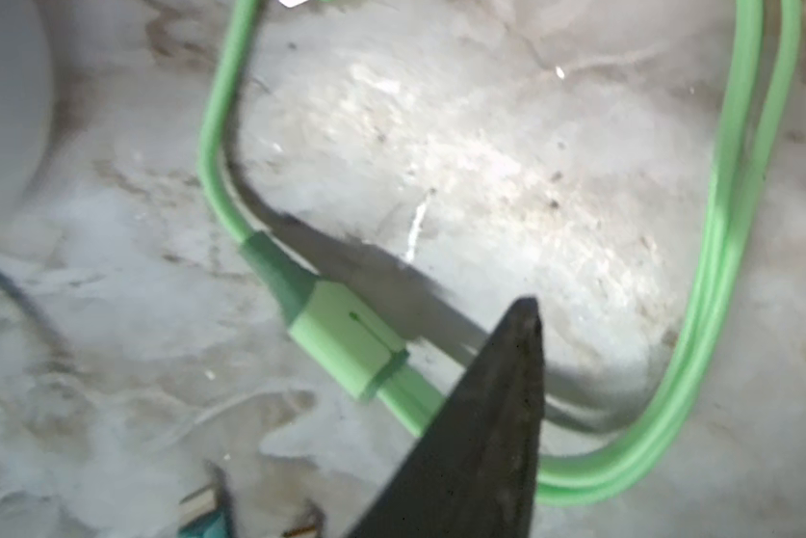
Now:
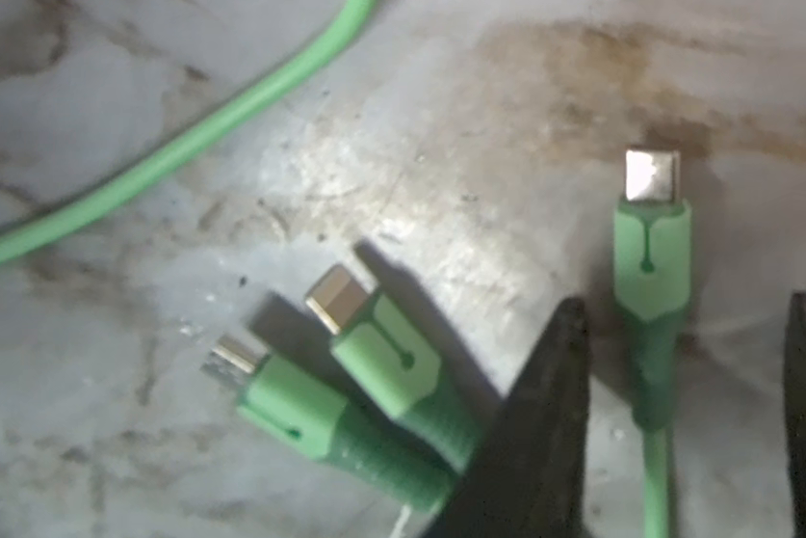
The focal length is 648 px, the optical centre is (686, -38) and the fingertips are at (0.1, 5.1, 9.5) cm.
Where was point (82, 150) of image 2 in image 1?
out of view
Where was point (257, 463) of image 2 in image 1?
[315, 181]
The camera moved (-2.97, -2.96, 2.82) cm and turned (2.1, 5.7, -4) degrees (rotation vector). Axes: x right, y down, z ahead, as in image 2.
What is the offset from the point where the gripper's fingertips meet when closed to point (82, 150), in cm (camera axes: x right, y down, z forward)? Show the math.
Match in image 1: out of view, so can't triangulate
Depth ≈ 9.6 cm
Right of the camera ≈ -8.9 cm
Down from the camera ≈ 2.6 cm
From the fingertips = (right, down, depth) - fingertips = (-8.9, 2.6, 9.6) - (0.1, 5.1, 9.5) = (-9.0, -2.5, 0.1) cm
If I closed now, would that point be between the fingertips? no
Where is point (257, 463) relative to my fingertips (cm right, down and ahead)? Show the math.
Match in image 1: (315, 181)
Lens distortion: small
Without the rotation = (315, 181) rotated by (-2.1, -5.7, 4) degrees = (201, 193)
Parallax in y = 193 - 463 = -270 px
Pixels from centre = 193 - (-38) = 231 px
Depth = (focal length × move down - pixels from centre × move ahead) / parallax = (648 × (-2.96) - 231 × 2.82) / (-270) = (-1918.08 - 651.42) / (-270) = -2569.5 / (-270) = 9.5 cm
Right of the camera ≈ -6.3 cm
Down from the camera ≈ 6.9 cm
From the fingertips = (right, down, depth) - fingertips = (-6.3, 6.9, 9.5) - (0.1, 5.1, 9.5) = (-6.4, 1.8, 0.0) cm
If I closed now, would that point be between the fingertips? no
